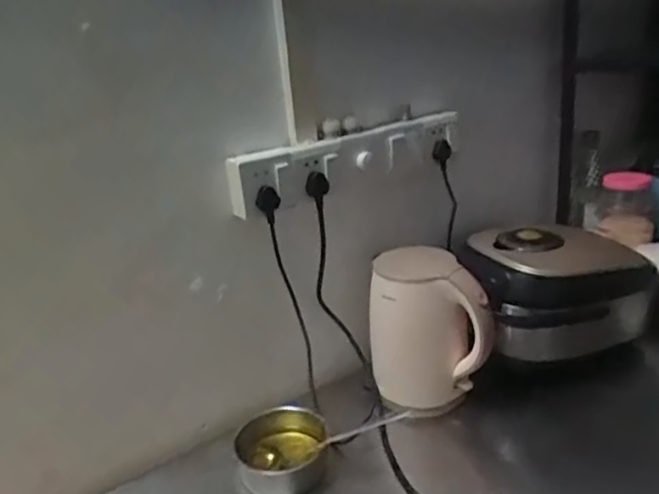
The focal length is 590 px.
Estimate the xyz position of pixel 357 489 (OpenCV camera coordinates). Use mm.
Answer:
(38, 320, 783)

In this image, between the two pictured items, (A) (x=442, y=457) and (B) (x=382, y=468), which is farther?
(A) (x=442, y=457)

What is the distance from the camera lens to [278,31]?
83.2cm

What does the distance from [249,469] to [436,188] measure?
0.516 metres

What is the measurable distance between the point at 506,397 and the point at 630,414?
190 millimetres

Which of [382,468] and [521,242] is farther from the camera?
[521,242]

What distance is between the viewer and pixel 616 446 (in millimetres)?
912

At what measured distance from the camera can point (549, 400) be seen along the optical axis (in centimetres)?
92.5

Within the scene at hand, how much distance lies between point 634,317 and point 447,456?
37.8cm

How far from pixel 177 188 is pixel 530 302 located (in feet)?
1.855

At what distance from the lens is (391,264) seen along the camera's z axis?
0.867m

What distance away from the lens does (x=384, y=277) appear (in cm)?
86.7

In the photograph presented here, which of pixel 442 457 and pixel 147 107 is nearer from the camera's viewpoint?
pixel 147 107

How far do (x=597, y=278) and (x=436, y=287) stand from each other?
276 mm

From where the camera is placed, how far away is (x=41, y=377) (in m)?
0.840

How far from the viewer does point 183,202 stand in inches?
34.54

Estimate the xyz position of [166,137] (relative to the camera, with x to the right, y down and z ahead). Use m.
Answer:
(-0.232, -0.157, 0.845)

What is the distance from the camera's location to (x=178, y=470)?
87.9cm

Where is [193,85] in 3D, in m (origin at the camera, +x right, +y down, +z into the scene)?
(-0.189, -0.224, 0.821)

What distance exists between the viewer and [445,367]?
2.929 ft

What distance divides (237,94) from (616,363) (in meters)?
0.747
